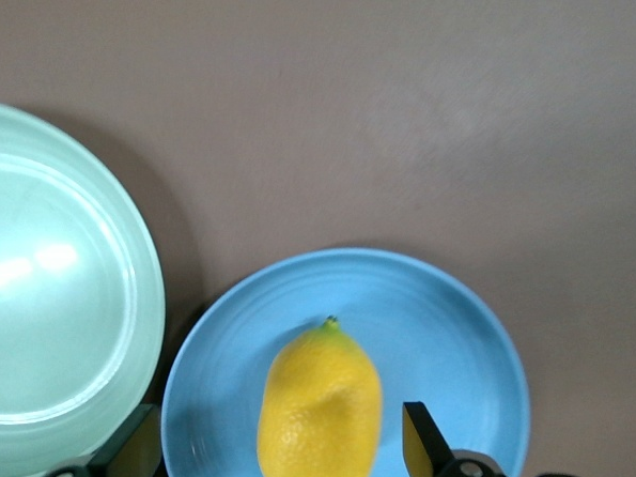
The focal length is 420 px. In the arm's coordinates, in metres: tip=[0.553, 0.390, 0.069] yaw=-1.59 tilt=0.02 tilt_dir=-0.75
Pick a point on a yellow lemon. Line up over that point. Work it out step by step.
Yellow lemon: at (320, 412)
Spot straight below the gripper: (284, 382)
Offset right in the image: about 0.015 m
Offset up in the image: about -0.010 m
Image right, in the arm's axes = (cos(yaw), sin(yaw)) = (cos(-1.59), sin(-1.59)) = (-0.019, -1.000)
Image up, in the arm's axes = (-sin(yaw), cos(yaw)) = (1.000, -0.019)
Move = offset right * image right + offset up * image up = 0.015 * (-0.019, -1.000) + (-0.010) * (1.000, -0.019) = (-0.010, -0.015) m
Goal = tip + move = (0.553, 0.390) + (-0.010, -0.015) = (0.543, 0.375) m
Distance to move = sqrt((-0.010)^2 + (-0.015)^2) = 0.018 m
Lined up before moving (within 0.02 m)? 0.018 < 0.02, so yes
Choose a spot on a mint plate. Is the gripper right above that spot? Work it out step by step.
Mint plate: at (40, 289)
Spot straight below the gripper: (284, 382)
Offset right in the image: about -0.130 m
Offset up in the image: about 0.040 m
Image right, in the arm's axes = (cos(yaw), sin(yaw)) = (cos(-1.59), sin(-1.59)) = (-0.019, -1.000)
Image up, in the arm's axes = (-sin(yaw), cos(yaw)) = (1.000, -0.019)
Move = offset right * image right + offset up * image up = -0.130 * (-0.019, -1.000) + 0.040 * (1.000, -0.019) = (0.042, 0.129) m
Goal = tip + move = (0.553, 0.390) + (0.042, 0.129) = (0.595, 0.519) m
Distance to move = sqrt(0.042^2 + 0.129^2) = 0.136 m
Lined up (within 0.02 m)? 0.136 >= 0.02, so no
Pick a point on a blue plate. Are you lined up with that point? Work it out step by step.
Blue plate: at (467, 353)
Spot straight below the gripper: (284, 382)
Offset right in the image: about 0.098 m
Offset up in the image: about 0.001 m
Image right, in the arm's axes = (cos(yaw), sin(yaw)) = (cos(-1.59), sin(-1.59)) = (-0.019, -1.000)
Image up, in the arm's axes = (-sin(yaw), cos(yaw)) = (1.000, -0.019)
Move = offset right * image right + offset up * image up = 0.098 * (-0.019, -1.000) + 0.001 * (1.000, -0.019) = (-0.001, -0.098) m
Goal = tip + move = (0.553, 0.390) + (-0.001, -0.098) = (0.552, 0.292) m
Distance to move = sqrt((-0.001)^2 + (-0.098)^2) = 0.098 m
Lined up (within 0.02 m)? 0.098 >= 0.02, so no
